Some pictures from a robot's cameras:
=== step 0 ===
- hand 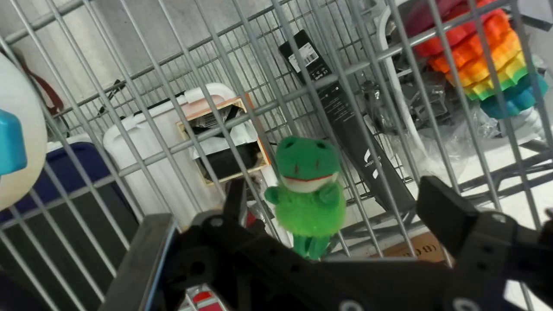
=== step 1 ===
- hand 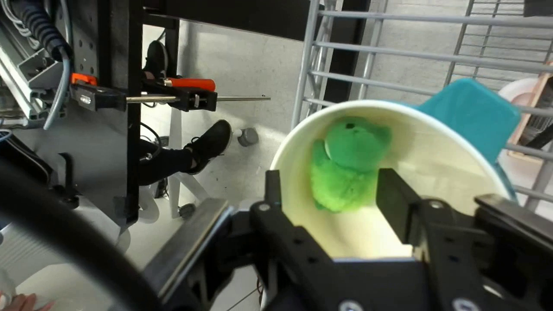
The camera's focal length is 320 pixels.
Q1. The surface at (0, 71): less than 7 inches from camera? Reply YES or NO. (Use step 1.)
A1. NO

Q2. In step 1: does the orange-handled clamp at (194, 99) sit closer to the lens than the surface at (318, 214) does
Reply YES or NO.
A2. NO

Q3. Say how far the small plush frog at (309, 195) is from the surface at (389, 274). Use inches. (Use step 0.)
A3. 4.6 inches

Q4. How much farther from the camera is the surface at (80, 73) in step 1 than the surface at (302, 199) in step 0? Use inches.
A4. 5.4 inches

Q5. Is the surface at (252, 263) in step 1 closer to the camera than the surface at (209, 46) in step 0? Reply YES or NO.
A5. YES

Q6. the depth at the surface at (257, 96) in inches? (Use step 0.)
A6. 32.1 inches

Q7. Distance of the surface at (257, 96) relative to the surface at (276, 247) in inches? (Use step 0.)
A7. 29.4 inches

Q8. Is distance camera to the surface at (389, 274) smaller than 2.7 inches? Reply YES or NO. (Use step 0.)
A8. NO

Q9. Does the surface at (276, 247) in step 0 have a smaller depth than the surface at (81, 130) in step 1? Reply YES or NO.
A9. YES

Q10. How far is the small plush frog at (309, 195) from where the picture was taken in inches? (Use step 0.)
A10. 8.2 inches

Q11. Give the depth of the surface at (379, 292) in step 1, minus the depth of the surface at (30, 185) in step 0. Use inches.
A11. -4.5 inches

